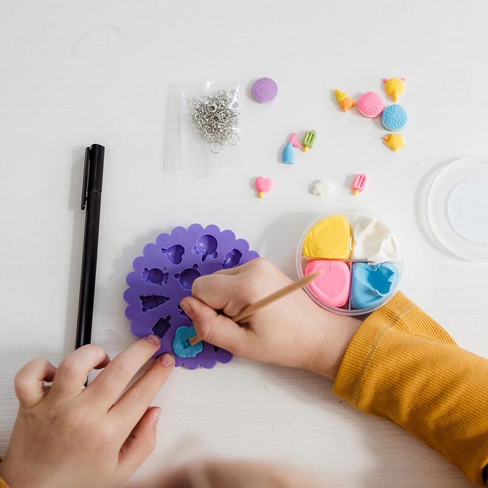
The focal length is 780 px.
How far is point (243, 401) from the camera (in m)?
0.46
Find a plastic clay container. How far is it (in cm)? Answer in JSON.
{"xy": [348, 261], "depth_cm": 46.0}
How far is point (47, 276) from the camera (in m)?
0.48
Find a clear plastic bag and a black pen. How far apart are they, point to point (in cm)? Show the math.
Clear plastic bag: pixel (208, 128), depth ≈ 49.0 cm
Black pen: pixel (89, 239), depth ≈ 47.2 cm
Offset across the image ≈ 9.9 cm
Depth offset = 49.0 − 47.2 = 1.8 cm
Total distance = √(offset across the image² + depth offset²) = √(9.9² + 1.8²) = 10.1 cm
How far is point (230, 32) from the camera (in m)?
0.50
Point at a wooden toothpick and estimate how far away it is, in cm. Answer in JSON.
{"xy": [268, 301], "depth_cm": 39.0}
